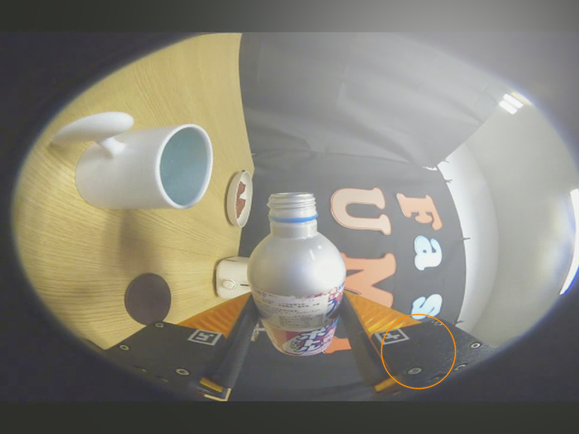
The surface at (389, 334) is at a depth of 6.7 centimeters.
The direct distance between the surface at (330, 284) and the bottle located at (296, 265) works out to 2.4 centimeters.
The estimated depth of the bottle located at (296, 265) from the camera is 10.2 centimeters.
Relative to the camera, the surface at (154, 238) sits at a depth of 20.6 centimeters.
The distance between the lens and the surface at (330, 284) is 10.4 centimeters.
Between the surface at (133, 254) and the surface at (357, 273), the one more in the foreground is the surface at (133, 254).
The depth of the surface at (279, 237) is 11.1 centimeters.
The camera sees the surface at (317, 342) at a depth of 11.5 centimeters.
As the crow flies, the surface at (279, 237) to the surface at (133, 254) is 17.5 centimeters.
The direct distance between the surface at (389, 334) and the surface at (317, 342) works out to 6.9 centimeters.
